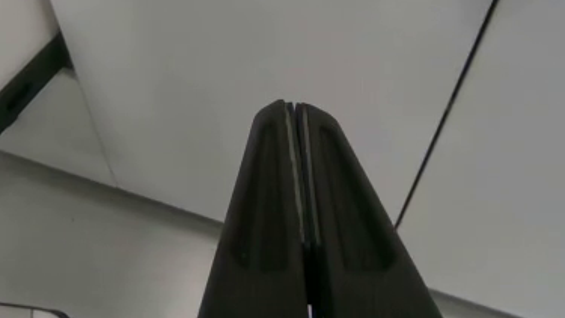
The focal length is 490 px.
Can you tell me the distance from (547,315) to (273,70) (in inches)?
19.80

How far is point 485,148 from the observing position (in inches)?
18.60

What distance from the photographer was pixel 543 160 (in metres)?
0.465

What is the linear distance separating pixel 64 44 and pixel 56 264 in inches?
15.13

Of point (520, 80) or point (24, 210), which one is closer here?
point (520, 80)

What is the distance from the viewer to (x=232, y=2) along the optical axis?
0.414 metres

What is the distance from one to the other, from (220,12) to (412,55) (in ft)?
0.550

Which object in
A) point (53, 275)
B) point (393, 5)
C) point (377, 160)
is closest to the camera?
point (393, 5)

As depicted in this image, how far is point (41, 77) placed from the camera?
51.5 centimetres

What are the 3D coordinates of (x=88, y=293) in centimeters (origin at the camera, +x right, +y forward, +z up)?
(-29.2, 73.5, -20.2)

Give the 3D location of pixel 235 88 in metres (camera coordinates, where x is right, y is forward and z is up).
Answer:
(-0.047, 0.494, 0.071)

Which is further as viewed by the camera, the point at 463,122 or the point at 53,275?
the point at 53,275

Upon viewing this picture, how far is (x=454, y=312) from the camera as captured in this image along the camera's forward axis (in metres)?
0.762

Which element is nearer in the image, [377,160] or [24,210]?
[377,160]

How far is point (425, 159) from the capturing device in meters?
0.510

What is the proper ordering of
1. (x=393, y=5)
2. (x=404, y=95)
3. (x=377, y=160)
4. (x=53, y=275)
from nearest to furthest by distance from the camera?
(x=393, y=5) → (x=404, y=95) → (x=377, y=160) → (x=53, y=275)

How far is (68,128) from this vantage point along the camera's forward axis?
0.640 metres

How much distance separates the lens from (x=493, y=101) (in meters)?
0.428

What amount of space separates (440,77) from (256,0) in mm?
168

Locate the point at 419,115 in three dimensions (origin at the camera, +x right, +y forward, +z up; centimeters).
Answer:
(12.6, 46.1, 4.1)

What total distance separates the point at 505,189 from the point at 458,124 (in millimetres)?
101

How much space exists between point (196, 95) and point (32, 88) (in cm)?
17.5

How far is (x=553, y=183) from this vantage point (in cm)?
48.4
